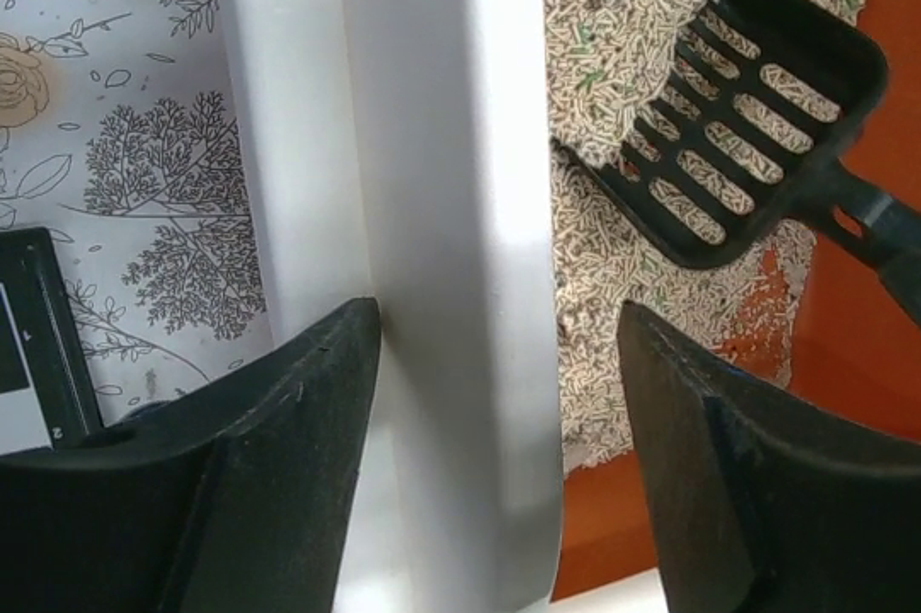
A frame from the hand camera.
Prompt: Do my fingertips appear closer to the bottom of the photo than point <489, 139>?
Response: Yes.

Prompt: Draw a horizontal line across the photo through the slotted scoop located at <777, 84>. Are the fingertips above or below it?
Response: The fingertips appear below the slotted scoop located at <777, 84> in the photo.

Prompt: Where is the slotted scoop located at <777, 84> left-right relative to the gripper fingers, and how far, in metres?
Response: 0.108 metres right, roughly.

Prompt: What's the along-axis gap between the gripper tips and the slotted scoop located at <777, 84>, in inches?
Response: 5.2 inches more.

